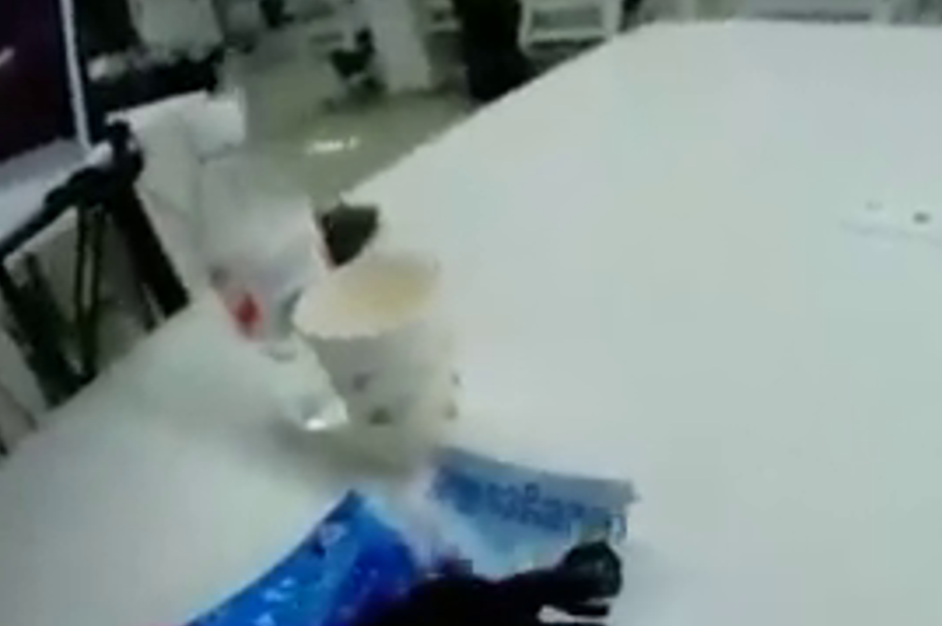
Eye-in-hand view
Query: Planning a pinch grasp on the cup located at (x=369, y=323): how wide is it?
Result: 5.4 centimeters.
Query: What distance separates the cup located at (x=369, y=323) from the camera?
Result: 30.8 centimeters.
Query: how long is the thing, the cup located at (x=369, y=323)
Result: 9.8 centimeters.
